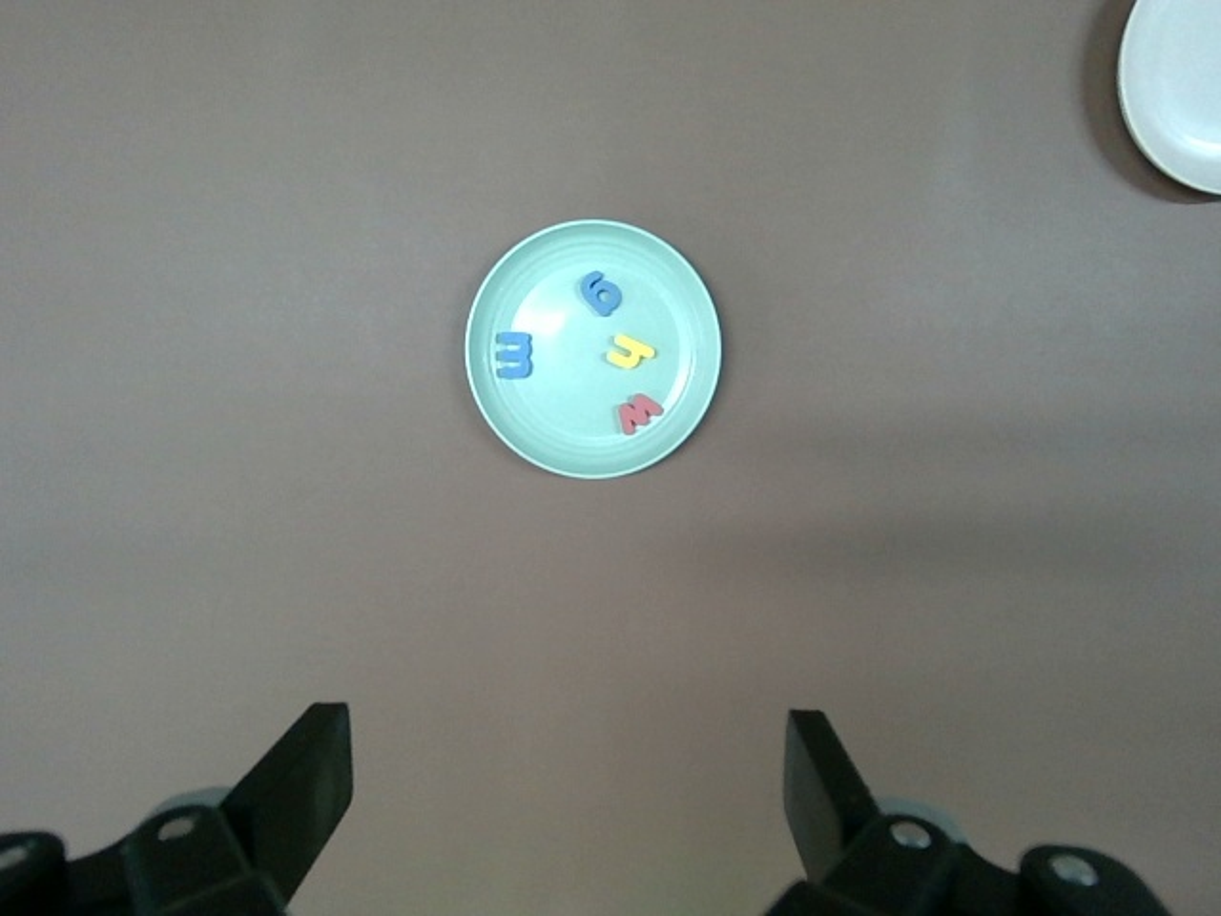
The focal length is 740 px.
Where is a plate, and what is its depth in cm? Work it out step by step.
Location: (592, 329)
Opposite edges: (593, 220), (593, 478)
Apparent span = 478 - 220 = 258 px
Real span: about 20.0 cm
Depth = focal length * real span / apparent span = 740 * 20.0 / 258 = 57.4 cm
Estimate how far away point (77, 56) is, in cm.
56.8
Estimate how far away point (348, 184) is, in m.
0.581
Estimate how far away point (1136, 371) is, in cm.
60.1
